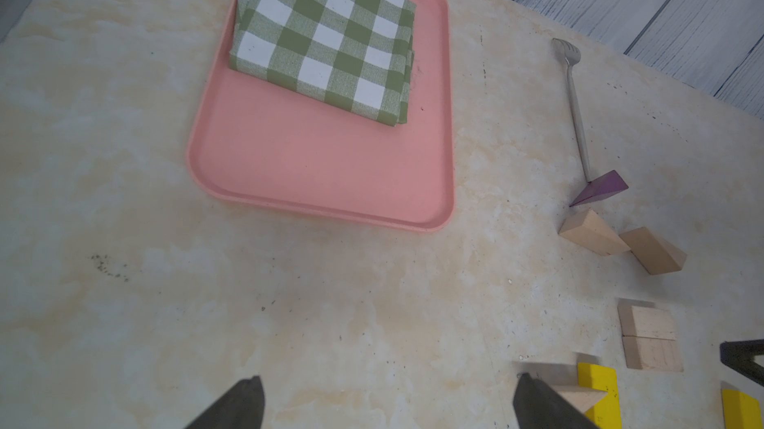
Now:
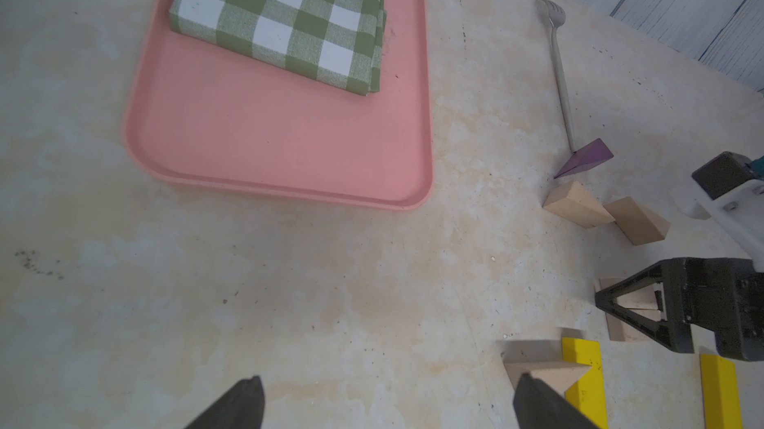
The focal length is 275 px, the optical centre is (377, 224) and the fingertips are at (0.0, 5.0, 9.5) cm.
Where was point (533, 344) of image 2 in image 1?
[549, 367]
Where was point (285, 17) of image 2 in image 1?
[326, 57]
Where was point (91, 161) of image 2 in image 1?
[157, 179]
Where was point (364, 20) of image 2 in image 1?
[394, 60]
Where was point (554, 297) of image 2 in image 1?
[570, 322]
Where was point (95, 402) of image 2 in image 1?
[148, 394]
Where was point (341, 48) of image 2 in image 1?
[374, 84]
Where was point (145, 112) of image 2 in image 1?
[204, 137]
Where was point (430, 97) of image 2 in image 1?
[452, 128]
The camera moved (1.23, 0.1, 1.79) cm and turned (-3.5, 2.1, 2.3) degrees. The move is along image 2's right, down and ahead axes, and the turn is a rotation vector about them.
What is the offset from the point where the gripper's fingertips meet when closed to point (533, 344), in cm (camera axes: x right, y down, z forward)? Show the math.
In image 1: (549, 367)
Lens distortion: small
Without the rotation = (549, 367) rotated by (3.5, -2.1, -2.3) degrees = (536, 337)
Shift in y = 337 - 344 = -7 px, too small to triangulate
Depth by eye: about 24.3 cm
Right of the camera: about 13.8 cm
Down from the camera: about 9.9 cm
From the fingertips = (right, down, depth) - fingertips = (13.8, 9.9, 24.3) - (0.0, 5.0, 9.5) = (13.8, 4.9, 14.8) cm
Between the fingers? no
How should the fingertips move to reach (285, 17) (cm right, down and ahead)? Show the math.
In image 1: (326, 57)
Lens distortion: small
Without the rotation = (326, 57) rotated by (3.5, -2.1, -2.3) degrees = (306, 34)
Shift in x = 306 - 285 = 21 px
Pixels from centre = 306 - 377 = -71 px
Depth = (focal length * move right - pixels from centre * move ahead) / shift = (275 * 1.23 - (-71) * 1.79) / 21 = (338.25 - (-127.09)) / 21 = 465.34 / 21 = 22.2 cm
Right of the camera: about -7.4 cm
Down from the camera: about -15.8 cm
From the fingertips = (right, down, depth) - fingertips = (-7.4, -15.8, 22.2) - (0.0, 5.0, 9.5) = (-7.4, -20.8, 12.7) cm
Between the fingers? no
